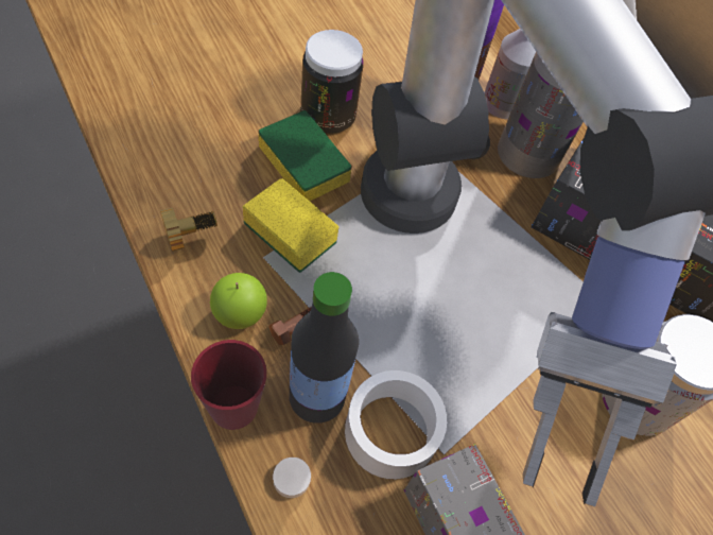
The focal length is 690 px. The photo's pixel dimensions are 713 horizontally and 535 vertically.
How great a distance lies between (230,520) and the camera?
1382mm

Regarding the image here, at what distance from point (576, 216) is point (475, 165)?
0.539ft

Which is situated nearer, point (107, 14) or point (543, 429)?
point (543, 429)

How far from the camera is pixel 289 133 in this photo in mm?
870

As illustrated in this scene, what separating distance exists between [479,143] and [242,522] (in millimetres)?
979

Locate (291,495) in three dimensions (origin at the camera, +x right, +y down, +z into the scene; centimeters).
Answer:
(-6.3, 21.8, 65.9)

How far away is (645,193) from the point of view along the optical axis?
1.638ft

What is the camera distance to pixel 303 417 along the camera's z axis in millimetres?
705

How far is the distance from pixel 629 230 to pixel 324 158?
16.73 inches

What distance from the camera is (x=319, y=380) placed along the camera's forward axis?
2.007ft

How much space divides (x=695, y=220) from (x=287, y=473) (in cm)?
43.0

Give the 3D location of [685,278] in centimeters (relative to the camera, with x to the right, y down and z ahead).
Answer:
(37.9, 1.3, 78.6)

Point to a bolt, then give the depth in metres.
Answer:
(185, 226), 0.782 metres

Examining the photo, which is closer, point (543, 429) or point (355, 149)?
point (543, 429)

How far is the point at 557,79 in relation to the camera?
550 millimetres

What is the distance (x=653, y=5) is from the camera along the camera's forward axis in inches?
40.79

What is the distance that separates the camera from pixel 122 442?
1.441m

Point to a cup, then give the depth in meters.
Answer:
(229, 382), 0.711 meters

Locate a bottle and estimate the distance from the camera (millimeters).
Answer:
(324, 351), 578 millimeters

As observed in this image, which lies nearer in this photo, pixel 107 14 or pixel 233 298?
pixel 233 298
